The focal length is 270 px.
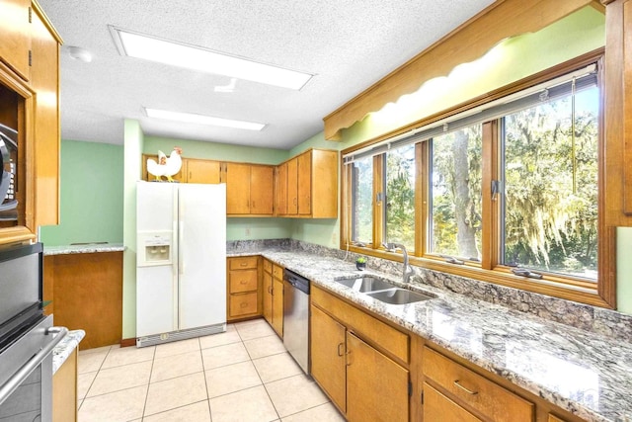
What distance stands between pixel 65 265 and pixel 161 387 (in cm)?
173

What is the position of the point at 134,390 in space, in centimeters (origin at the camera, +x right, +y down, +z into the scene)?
(-150, 149, 226)

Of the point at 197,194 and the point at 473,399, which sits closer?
the point at 473,399

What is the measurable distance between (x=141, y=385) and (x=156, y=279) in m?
1.07

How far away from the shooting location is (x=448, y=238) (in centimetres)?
204

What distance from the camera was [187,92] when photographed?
7.85 feet

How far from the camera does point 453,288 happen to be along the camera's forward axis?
1.82 meters

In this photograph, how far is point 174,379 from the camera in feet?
7.89

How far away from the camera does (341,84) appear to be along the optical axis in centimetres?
223

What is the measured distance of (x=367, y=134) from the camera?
276 centimetres

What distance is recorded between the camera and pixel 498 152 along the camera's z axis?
1.68 metres

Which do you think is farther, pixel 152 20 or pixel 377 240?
pixel 377 240

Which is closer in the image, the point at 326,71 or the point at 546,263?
the point at 546,263

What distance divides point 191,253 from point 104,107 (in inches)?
68.5

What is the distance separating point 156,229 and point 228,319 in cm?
149

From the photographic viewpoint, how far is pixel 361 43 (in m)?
1.70

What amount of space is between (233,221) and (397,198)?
107 inches

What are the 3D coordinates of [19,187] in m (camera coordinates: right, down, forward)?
(-1.03, -0.08, 0.94)

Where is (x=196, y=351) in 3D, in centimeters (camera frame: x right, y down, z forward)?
(-128, 150, 291)

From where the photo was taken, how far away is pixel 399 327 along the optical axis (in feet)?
4.63

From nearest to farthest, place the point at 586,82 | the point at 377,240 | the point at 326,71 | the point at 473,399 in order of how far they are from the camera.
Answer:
the point at 473,399
the point at 586,82
the point at 326,71
the point at 377,240

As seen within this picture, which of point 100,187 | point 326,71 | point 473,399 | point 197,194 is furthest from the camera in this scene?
point 100,187

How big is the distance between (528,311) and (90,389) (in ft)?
10.6
